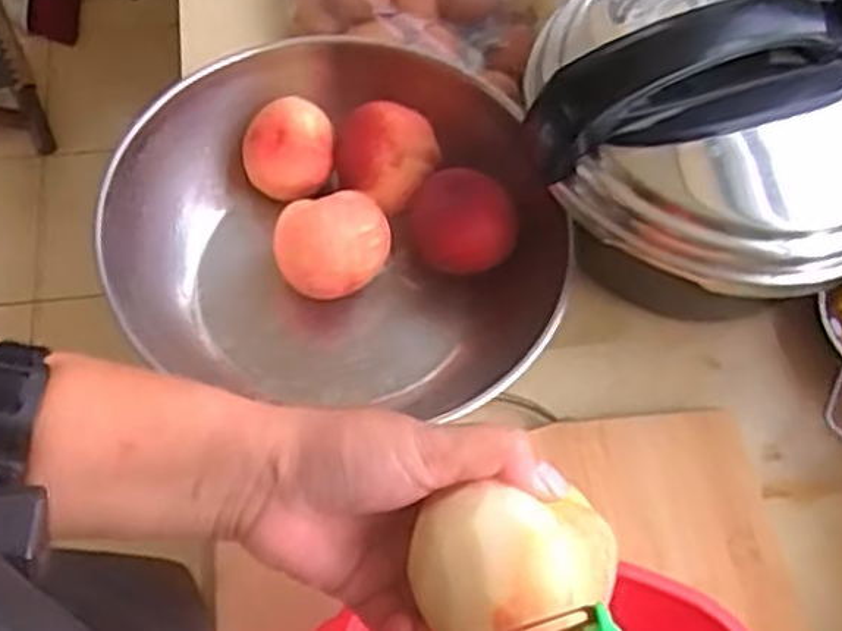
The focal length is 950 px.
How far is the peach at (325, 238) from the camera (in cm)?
65.1
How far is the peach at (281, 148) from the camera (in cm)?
68.9
